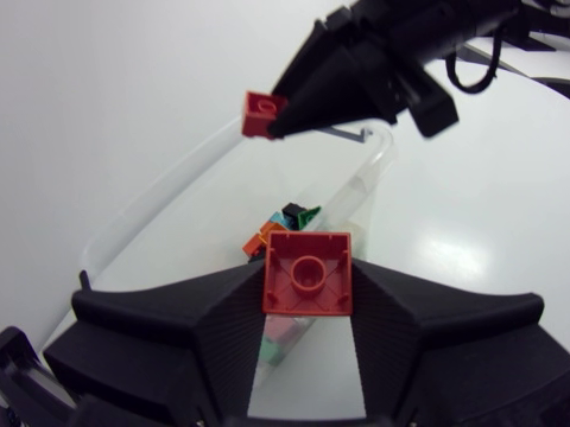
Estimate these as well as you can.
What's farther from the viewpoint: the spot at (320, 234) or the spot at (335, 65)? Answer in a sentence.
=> Comparing the spot at (335, 65) and the spot at (320, 234), the more distant object is the spot at (335, 65).
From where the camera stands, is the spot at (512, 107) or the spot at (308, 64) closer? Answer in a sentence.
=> Out of the spot at (512, 107) and the spot at (308, 64), closest to the camera is the spot at (308, 64).
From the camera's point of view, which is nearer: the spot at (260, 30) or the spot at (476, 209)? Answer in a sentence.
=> Of the two, the spot at (260, 30) and the spot at (476, 209), the one nearest the camera is the spot at (476, 209).
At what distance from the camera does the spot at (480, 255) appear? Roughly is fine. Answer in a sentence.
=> The distance from the camera to the spot at (480, 255) is 28cm.
